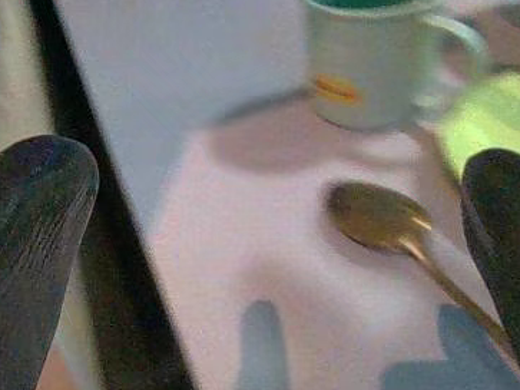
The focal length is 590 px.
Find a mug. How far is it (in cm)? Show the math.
Position in the image: (376, 25)
Opposite edges: (309, 57), (469, 27)
Span in pixels = sqrt((469 - 309)^2 + (57 - 27)^2) = 163 px
True span: about 9.0 cm
Distance = focal length * true span / span in pixels = 590 * 9.0 / 163 = 32.6 cm
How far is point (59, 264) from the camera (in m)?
0.087
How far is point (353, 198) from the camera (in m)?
0.303
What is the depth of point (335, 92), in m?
0.348
